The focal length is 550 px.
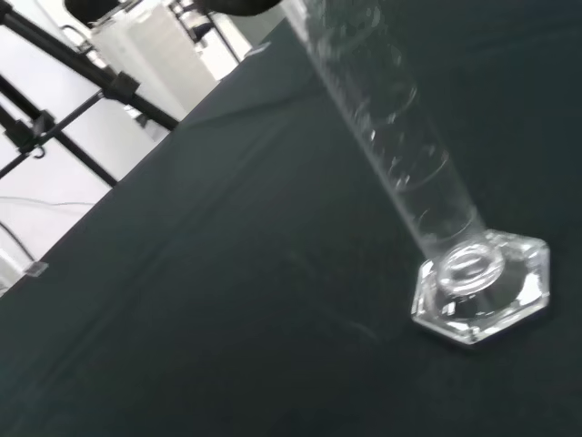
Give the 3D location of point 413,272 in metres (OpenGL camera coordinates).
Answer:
(0.061, -0.027, -0.284)

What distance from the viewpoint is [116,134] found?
127.97 inches

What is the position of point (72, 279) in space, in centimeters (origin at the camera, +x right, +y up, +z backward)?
(-21.1, -5.7, -53.5)

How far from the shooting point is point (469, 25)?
475 mm

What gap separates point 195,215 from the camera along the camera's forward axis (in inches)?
19.32

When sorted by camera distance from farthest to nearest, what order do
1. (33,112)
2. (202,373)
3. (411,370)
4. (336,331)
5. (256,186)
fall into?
(33,112) → (256,186) → (202,373) → (336,331) → (411,370)

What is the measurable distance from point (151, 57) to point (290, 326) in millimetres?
2626

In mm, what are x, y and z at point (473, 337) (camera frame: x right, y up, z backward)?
(75, -49, -232)

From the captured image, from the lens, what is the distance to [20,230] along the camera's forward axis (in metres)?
2.346

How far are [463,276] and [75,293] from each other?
0.376 meters

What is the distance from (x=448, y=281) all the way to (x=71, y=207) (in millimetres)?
2504

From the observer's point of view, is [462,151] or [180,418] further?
[462,151]

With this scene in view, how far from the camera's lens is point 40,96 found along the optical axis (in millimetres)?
2639

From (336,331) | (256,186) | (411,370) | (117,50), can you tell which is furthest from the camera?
(117,50)

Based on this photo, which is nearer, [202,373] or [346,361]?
[346,361]

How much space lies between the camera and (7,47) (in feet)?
8.356

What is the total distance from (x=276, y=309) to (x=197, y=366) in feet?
0.187

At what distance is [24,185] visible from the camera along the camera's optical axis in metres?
2.374

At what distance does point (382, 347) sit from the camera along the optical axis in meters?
0.259

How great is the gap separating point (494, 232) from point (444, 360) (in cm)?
7.4

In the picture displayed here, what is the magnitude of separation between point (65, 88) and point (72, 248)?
2.380m

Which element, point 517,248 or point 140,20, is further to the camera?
point 140,20

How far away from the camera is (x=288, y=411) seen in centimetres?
26.1
